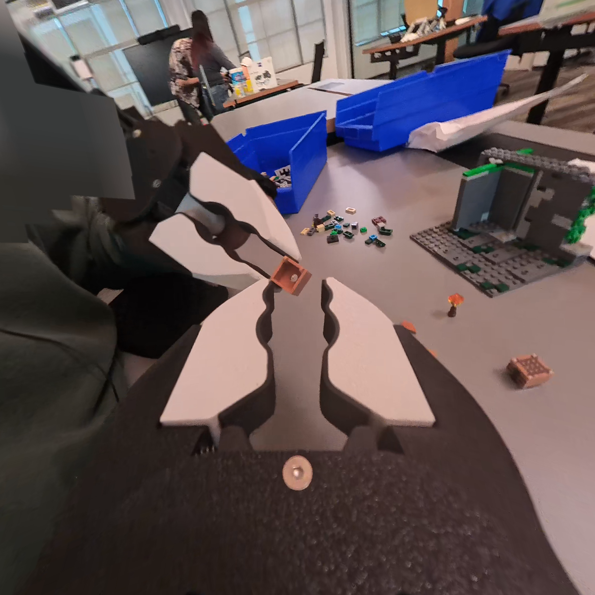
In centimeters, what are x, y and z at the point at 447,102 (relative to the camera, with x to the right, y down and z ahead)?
(30.6, -39.7, 50.9)

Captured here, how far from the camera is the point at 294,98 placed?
125.7 centimetres

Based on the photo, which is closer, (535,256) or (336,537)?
(336,537)

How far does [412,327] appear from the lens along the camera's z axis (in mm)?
225

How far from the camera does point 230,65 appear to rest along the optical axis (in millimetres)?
2578

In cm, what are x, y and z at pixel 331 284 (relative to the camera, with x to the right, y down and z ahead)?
(1.6, -0.6, 11.9)

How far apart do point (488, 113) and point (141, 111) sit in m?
6.324

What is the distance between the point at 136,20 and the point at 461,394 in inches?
286.57

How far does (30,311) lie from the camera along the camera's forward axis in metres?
0.213

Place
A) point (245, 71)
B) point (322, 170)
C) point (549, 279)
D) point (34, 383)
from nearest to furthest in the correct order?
1. point (34, 383)
2. point (549, 279)
3. point (322, 170)
4. point (245, 71)

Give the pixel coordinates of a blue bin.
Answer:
(283, 161)

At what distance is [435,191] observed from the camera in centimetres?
39.4

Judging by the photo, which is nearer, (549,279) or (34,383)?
(34,383)

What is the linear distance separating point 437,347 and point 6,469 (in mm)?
300

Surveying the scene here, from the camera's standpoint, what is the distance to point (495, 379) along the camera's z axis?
18.2 cm

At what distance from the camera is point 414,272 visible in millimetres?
278

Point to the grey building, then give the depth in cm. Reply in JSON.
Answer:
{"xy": [515, 219], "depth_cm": 26.7}

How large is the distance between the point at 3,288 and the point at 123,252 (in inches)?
4.86

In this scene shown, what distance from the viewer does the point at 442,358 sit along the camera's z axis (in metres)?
0.202
